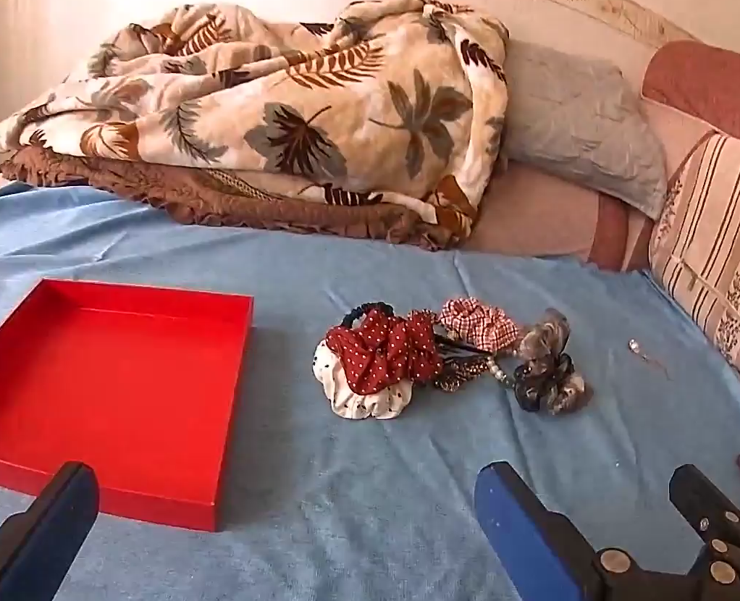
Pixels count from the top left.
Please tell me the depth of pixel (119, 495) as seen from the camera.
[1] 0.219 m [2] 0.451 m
1
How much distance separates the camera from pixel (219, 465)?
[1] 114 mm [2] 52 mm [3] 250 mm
3
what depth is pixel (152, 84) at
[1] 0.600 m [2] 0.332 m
1
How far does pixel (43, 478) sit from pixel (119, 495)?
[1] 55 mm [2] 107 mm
1
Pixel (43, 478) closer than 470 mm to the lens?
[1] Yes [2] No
1
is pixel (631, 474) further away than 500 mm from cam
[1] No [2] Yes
1
